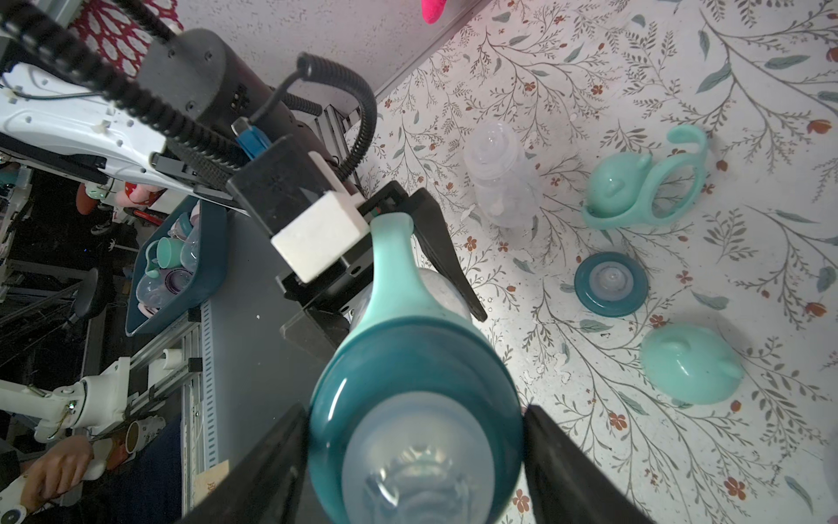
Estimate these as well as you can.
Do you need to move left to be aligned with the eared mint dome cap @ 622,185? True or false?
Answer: false
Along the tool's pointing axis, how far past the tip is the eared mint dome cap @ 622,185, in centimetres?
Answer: 24.3 centimetres
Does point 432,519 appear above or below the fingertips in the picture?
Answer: below
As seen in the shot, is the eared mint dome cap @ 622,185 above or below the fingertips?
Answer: above
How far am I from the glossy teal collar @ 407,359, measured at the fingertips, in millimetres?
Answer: 31 millimetres
